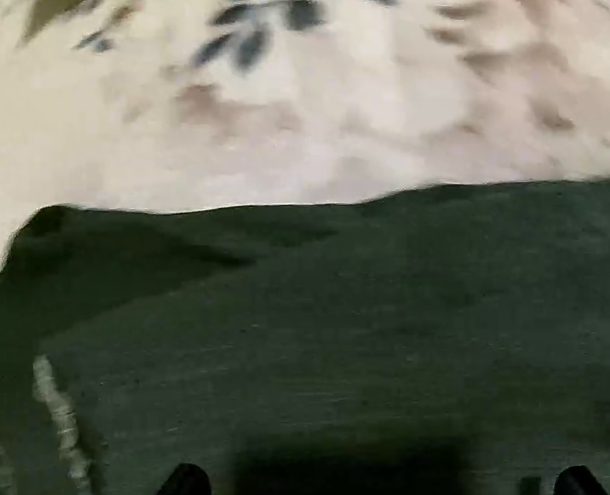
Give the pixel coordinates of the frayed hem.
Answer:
[62,425]

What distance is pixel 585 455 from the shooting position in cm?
9.3

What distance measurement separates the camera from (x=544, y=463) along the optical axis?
0.313 ft

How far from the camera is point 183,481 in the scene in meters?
0.10

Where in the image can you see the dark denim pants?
(397, 345)

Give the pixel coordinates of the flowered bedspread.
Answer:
[385,95]

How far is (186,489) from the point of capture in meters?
0.10
